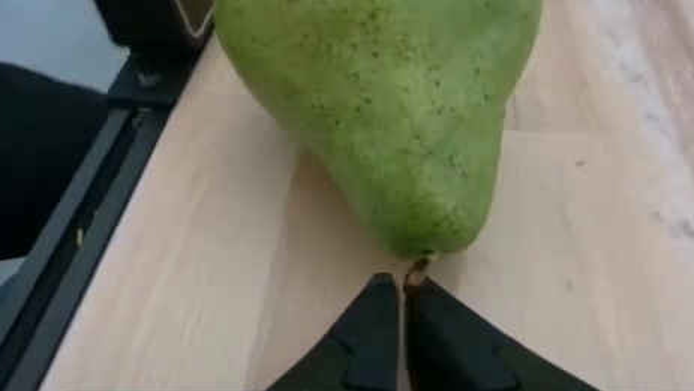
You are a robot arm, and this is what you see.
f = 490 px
The surface at <170, 143> and the stem at <417, 264>: which of them is farther from the lens?
(A) the surface at <170, 143>
(B) the stem at <417, 264>
A
How far back from the lens is the surface at <403, 328>?
(A) 2.7cm
(B) 17.5cm
(C) 5.1cm
(D) 9.4cm
D
Would you say the surface at <141, 11> sits under 33cm away from the camera?
(A) No
(B) Yes
B
So how far away from us is the surface at <574, 47> in this picture?
(A) 4.4cm
(B) 36.2cm
(C) 18.0cm
(D) 8.9cm
C
Checking: how far is the surface at <486, 60> from my camera right now?
(A) 15.1cm
(B) 9.8cm
(C) 23.3cm
B
I'd like the distance from the camera to the surface at <120, 42>.
(A) 16.3cm
(B) 8.9cm
(C) 29.6cm
(D) 4.9cm
A
